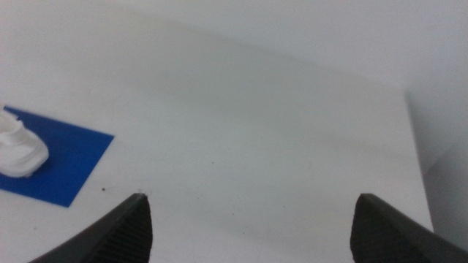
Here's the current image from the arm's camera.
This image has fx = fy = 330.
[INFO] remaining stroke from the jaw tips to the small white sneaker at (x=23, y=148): 19.7 centimetres.
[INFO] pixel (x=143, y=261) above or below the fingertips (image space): Below.
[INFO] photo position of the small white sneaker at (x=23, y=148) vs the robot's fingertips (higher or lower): Higher.
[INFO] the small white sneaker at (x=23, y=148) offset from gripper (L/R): 21.2 centimetres to the left.
